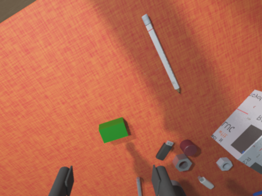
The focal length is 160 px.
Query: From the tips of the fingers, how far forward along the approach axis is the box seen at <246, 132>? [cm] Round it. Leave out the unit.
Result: 14
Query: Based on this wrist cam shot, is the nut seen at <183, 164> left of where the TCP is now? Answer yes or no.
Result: no
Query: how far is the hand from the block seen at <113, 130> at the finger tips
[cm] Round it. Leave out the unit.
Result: 17
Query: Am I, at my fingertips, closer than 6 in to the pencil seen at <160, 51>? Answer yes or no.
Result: no
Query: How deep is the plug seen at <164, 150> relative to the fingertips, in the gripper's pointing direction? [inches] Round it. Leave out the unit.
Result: 7
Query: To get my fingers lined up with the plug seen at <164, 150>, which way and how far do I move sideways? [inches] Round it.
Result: right 4
